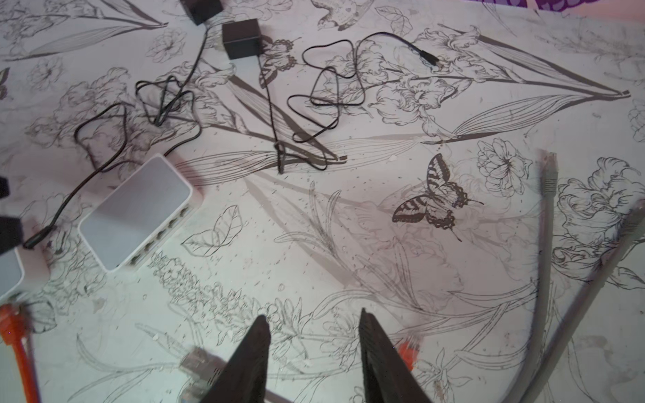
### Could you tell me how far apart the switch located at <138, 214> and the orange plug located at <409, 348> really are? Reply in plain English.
The actual distance between the switch located at <138, 214> and the orange plug located at <409, 348> is close to 27.7 cm.

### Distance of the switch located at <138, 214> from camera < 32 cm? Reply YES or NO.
YES

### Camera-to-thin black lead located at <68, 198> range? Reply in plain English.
The depth of the thin black lead located at <68, 198> is 24.5 cm.

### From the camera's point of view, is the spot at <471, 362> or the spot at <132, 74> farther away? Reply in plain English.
Of the spot at <132, 74> and the spot at <471, 362>, the one farther from the camera is the spot at <132, 74>.

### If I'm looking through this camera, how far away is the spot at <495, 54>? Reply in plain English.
Seen from the camera, the spot at <495, 54> lies at a depth of 30.5 cm.

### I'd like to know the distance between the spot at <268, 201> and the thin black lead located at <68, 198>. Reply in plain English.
The actual distance between the spot at <268, 201> and the thin black lead located at <68, 198> is close to 21.8 cm.

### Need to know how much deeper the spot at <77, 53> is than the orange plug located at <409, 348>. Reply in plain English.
Compared with the orange plug located at <409, 348>, the spot at <77, 53> is farther from the lens by 11.9 cm.

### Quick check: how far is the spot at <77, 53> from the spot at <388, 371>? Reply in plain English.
As the crow flies, the spot at <77, 53> to the spot at <388, 371> is 52.2 cm.

